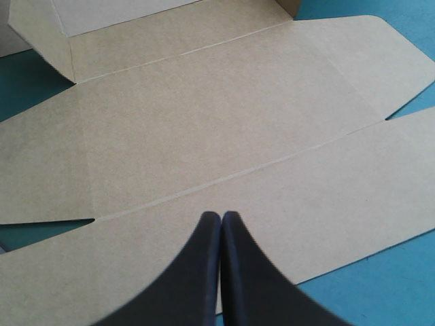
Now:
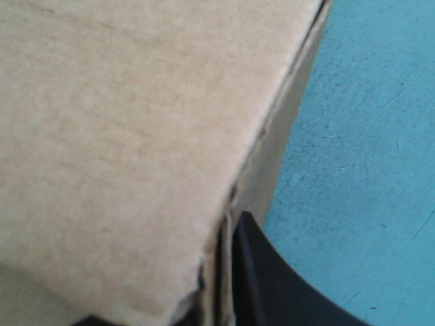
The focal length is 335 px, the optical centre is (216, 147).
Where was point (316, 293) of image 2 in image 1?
on the gripper
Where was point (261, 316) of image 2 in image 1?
on the gripper
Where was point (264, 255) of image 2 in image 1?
on the gripper
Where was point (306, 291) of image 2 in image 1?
on the gripper
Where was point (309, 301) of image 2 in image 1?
on the gripper
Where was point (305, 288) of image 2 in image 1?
on the gripper
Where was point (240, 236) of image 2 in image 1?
on the gripper
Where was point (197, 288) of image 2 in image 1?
on the gripper
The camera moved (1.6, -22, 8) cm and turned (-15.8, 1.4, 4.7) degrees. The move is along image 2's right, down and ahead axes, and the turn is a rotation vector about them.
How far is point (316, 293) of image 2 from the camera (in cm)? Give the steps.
Same point in image 1: it moves with the camera, so can't triangulate
Depth: about 7.2 cm
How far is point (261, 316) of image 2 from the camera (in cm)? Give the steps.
Same point in image 1: it moves with the camera, so can't triangulate
Depth: about 6.2 cm
